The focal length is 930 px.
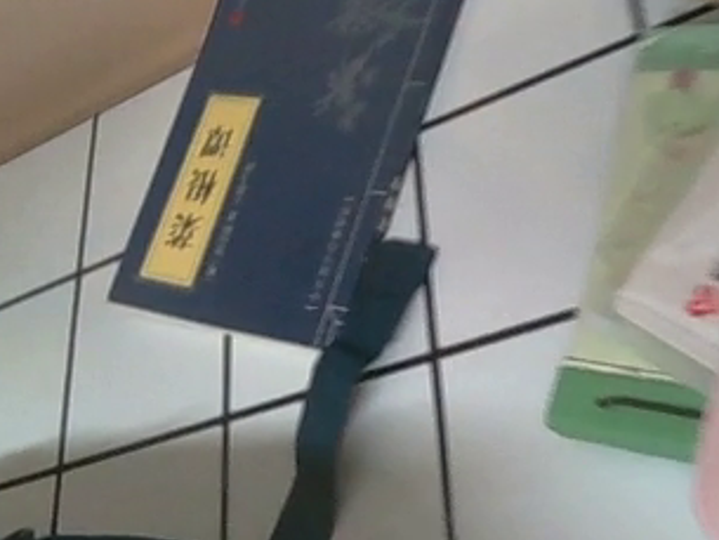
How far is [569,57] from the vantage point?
1.159 ft

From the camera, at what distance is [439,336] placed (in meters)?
0.34

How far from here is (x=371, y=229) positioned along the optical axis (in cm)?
37.1

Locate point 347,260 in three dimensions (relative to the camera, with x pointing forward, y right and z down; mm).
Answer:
(372, -4, -4)

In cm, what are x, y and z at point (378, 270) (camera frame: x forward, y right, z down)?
(36.4, 0.8, 0.0)

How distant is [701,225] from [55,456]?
0.31m

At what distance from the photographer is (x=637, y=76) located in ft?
1.02

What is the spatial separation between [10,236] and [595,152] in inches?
13.58

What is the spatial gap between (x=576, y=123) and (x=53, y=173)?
31.5 centimetres

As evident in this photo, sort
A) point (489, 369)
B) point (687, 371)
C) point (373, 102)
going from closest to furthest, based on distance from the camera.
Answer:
point (687, 371) → point (489, 369) → point (373, 102)

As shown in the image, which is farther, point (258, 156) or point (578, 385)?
point (258, 156)

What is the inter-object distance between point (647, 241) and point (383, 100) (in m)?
0.15

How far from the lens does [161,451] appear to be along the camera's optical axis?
40.3cm

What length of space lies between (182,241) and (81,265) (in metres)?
0.09

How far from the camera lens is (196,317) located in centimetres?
40.3

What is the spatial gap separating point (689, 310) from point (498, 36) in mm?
162

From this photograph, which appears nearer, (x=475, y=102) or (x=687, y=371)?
(x=687, y=371)

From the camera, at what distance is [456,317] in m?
0.34

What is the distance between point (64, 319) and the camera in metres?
0.48

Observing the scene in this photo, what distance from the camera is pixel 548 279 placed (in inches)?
12.71

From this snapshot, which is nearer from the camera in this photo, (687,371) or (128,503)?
(687,371)

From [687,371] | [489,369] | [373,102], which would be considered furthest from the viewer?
[373,102]

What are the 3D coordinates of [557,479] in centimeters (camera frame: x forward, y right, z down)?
(29.4, 6.4, 6.7)
